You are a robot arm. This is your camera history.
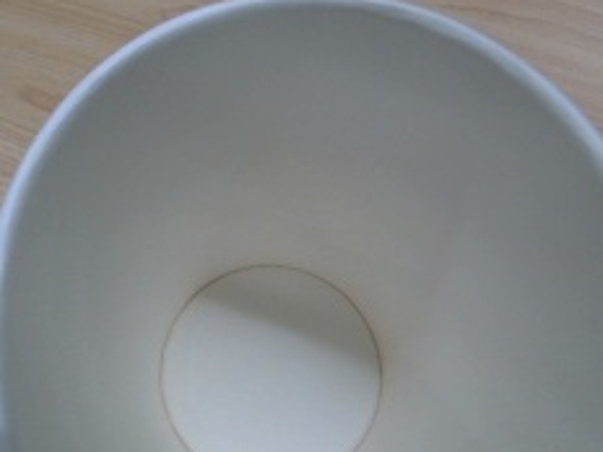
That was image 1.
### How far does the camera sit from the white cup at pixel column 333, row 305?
Depth: 0.148 meters.

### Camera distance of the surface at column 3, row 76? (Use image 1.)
I'd estimate 0.199 meters.

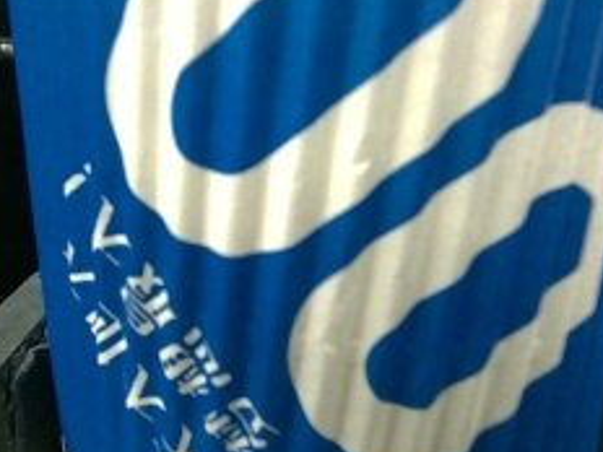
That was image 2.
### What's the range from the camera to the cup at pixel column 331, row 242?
0.047 meters or so.

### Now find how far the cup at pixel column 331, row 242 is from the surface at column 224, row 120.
Roughly 0.013 meters.

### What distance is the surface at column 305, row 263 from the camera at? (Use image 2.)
About 0.048 meters from the camera.

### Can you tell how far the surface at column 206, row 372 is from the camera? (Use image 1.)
I'd say 0.137 meters.

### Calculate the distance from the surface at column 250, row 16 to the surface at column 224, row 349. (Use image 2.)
I'd say 0.028 meters.

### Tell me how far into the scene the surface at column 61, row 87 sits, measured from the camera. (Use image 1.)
0.199 meters.

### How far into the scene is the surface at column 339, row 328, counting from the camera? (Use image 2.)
Approximately 0.049 meters.

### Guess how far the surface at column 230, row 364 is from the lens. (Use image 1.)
Somewhere near 0.139 meters.

